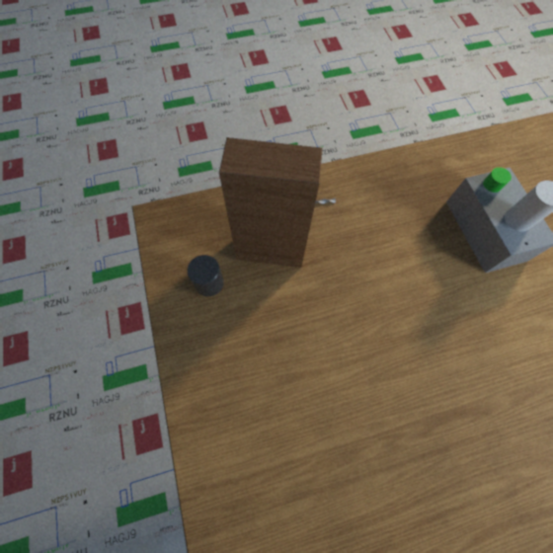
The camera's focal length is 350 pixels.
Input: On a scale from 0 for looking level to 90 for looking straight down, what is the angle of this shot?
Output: 68°
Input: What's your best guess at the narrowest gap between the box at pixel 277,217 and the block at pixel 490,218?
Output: 205 mm
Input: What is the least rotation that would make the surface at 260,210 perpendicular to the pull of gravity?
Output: 90°
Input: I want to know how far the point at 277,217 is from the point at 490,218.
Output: 259 mm
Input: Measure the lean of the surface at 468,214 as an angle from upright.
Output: 0°
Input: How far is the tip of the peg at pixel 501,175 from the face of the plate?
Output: 18 mm
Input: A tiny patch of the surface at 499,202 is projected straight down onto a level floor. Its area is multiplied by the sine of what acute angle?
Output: 90°
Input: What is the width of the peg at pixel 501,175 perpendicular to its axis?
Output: 23 mm
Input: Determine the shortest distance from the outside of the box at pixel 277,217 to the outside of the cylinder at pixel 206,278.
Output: 27 mm
